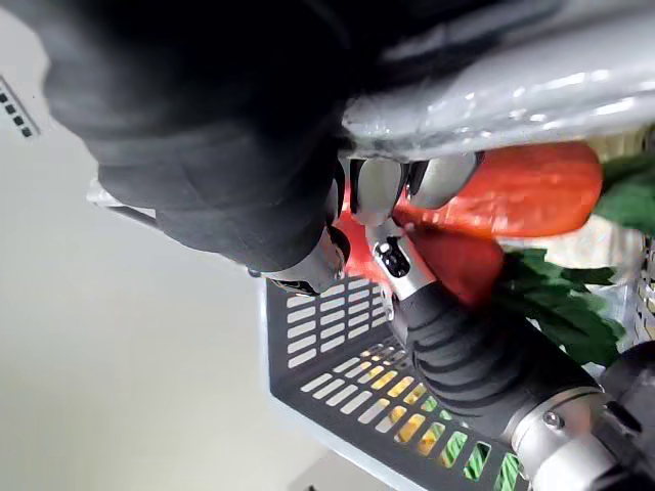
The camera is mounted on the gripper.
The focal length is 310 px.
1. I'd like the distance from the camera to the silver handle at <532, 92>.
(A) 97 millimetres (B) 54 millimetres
(B)
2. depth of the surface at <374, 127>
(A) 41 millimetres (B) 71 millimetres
(B)
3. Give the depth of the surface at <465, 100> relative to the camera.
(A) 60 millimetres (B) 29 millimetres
(A)
